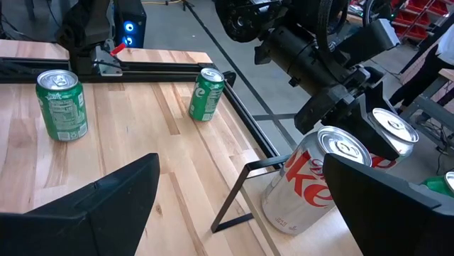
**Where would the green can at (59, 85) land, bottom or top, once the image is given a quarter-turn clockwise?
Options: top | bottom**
top

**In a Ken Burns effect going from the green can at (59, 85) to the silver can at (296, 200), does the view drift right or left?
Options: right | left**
right

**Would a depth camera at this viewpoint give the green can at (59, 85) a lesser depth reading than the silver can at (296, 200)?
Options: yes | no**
no

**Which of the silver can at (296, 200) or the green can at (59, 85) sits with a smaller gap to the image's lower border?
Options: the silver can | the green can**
the silver can

